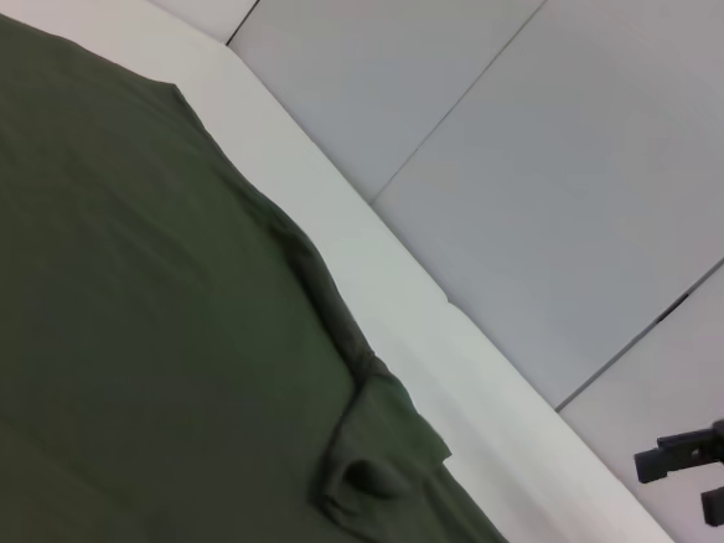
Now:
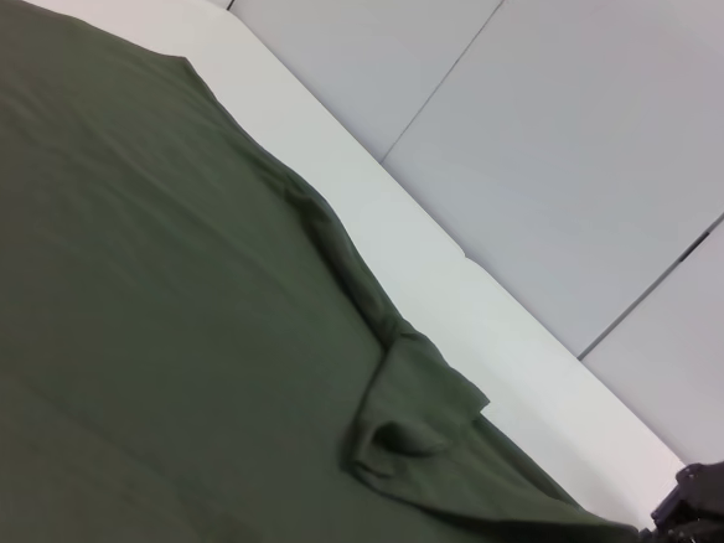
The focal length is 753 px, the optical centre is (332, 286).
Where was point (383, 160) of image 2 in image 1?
[373, 202]
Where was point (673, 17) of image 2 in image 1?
[661, 79]
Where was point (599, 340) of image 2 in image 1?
[577, 392]
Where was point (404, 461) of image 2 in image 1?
[370, 501]
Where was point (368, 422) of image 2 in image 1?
[339, 457]
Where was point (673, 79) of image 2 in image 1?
[659, 139]
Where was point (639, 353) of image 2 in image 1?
[616, 408]
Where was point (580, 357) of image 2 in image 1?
[558, 409]
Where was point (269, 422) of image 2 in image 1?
[234, 451]
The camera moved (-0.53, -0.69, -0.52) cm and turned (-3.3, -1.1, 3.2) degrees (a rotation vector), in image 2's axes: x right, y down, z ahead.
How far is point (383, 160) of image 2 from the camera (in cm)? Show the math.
Match in image 1: (373, 202)
Lens distortion: small
Without the rotation = (373, 202) rotated by (3.3, 1.1, -3.2) degrees = (382, 155)
Parallax in y = 155 - 160 = -5 px, too small to triangulate
Estimated depth ≈ 104.3 cm
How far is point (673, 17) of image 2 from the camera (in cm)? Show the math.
Match in image 1: (661, 79)
Lens distortion: small
Without the rotation = (661, 79) rotated by (3.3, 1.1, -3.2) degrees = (671, 10)
Parallax in y = 10 - 17 = -7 px, too small to triangulate
Estimated depth ≈ 83.8 cm
